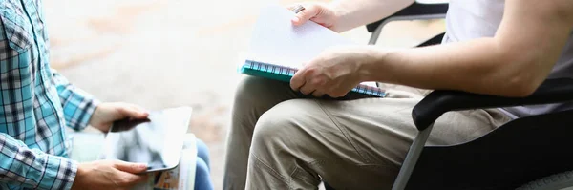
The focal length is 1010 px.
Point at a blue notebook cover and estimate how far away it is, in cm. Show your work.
Location: (289, 73)
Endpoints: (242, 66), (385, 93)
Span in the image = sqrt((385 - 242)^2 + (93 - 66)^2) = 146 px
True span ≈ 21.0 cm
Depth = focal length * true span / span in the image = 1010 * 21.0 / 146 = 145.3 cm
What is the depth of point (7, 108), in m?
1.392
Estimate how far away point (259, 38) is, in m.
1.485
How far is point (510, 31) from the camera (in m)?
1.291
